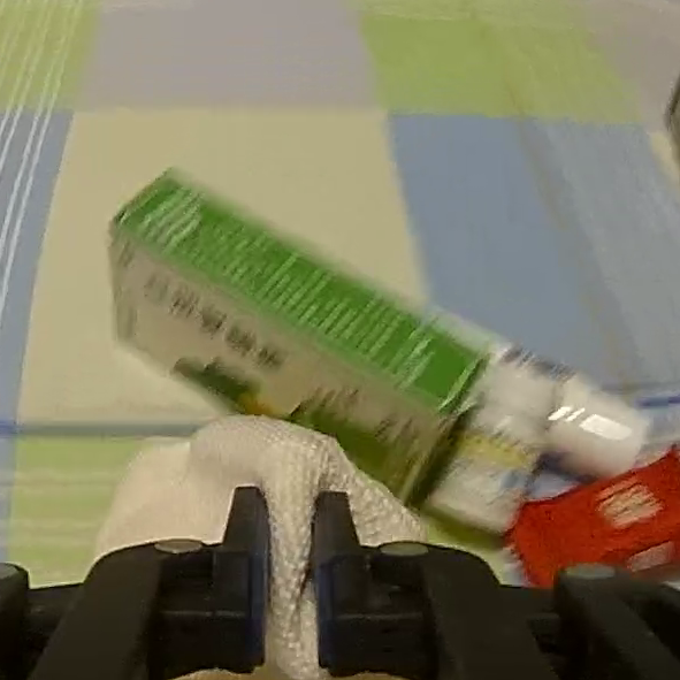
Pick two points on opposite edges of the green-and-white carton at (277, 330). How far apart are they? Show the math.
Actual size: about 11.3 cm
Endpoints: (110, 236), (451, 429)
Apparent size = sqrt((451 - 110)^2 + (429 - 236)^2) = 392 px
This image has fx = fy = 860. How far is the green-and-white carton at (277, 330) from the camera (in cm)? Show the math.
Depth = focal length * actual size / apparent size = 860 * 11.3 / 392 = 24.8 cm
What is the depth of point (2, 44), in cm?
41.0
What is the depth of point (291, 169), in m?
0.365
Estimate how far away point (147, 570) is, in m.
0.096
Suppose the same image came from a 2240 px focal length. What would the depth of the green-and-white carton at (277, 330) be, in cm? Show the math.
Depth = focal length * actual size / apparent size = 2240 * 11.3 / 392 = 64.6 cm
